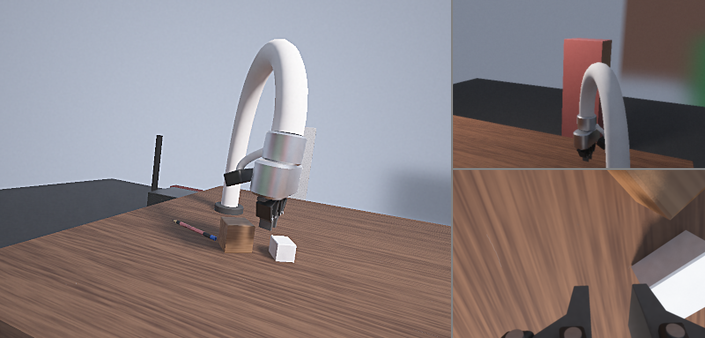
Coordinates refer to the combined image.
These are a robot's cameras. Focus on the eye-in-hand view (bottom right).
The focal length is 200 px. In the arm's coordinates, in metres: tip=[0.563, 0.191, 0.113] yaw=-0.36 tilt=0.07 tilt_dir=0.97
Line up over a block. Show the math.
Block: pixel (685, 274)
Spot straight below the gripper: (595, 247)
Error right in the image ≈ 0.049 m
Error up in the image ≈ -0.006 m
Image right, in the arm's axes = (cos(yaw), sin(yaw)) = (cos(-0.36), sin(-0.36)) = (0.936, -0.352)
Image up, in the arm's axes = (-sin(yaw), cos(yaw)) = (0.352, 0.936)
Move = error right × image right + error up × image up = 0.049 × (0.936, -0.352) + (-0.006) × (0.352, 0.936) = (0.044, -0.023) m
New position = tip + move = (0.563, 0.191) + (0.044, -0.023) = (0.607, 0.168) m
Length of the move = √(0.044² + (-0.023)²) = 0.050 m
Lined up before the move (within 0.02 m)? 0.050 ≥ 0.02, so no
